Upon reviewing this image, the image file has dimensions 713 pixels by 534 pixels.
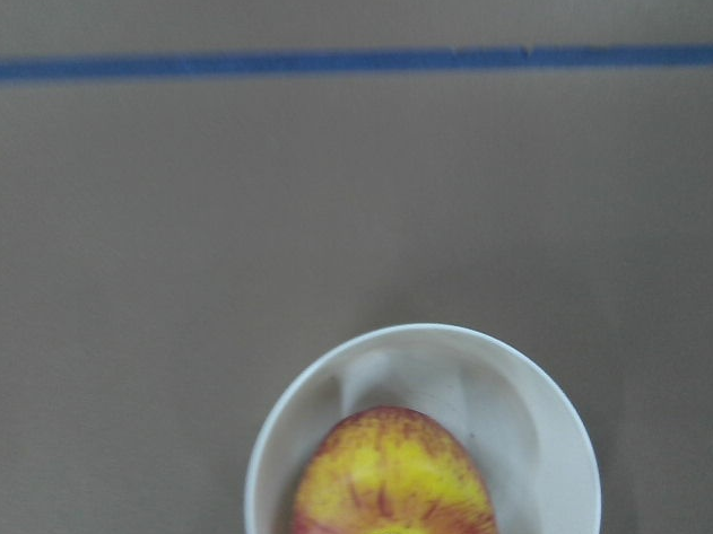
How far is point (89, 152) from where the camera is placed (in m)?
0.223

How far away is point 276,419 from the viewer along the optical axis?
0.174 meters

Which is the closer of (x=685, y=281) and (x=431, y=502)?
(x=431, y=502)

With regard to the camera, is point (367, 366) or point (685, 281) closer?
point (367, 366)

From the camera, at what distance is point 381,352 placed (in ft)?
0.675

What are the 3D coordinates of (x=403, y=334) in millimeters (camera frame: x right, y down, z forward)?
(17, 24, 188)

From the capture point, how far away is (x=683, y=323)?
0.744 ft

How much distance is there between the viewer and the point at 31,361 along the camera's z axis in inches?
8.58

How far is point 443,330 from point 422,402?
0.149 ft

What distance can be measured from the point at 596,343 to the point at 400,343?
9.0cm

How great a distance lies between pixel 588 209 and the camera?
22.9cm

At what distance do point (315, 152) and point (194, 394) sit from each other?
11.5 centimetres

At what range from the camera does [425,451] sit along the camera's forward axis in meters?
0.165

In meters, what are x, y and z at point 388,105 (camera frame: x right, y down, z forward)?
(0.014, -0.070, 0.228)

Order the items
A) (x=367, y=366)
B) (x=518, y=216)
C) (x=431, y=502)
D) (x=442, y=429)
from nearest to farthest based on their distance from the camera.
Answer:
(x=431, y=502), (x=442, y=429), (x=367, y=366), (x=518, y=216)

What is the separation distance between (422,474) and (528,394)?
0.060m

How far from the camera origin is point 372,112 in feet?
0.748

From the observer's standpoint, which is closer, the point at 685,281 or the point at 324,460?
the point at 324,460

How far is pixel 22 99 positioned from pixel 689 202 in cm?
29.3

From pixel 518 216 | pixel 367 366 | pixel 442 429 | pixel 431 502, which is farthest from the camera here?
pixel 518 216

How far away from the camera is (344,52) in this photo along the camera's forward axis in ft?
0.751

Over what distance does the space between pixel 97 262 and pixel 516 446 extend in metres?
0.187

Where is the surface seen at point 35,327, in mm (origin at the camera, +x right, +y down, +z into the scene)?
(-134, 26, 219)
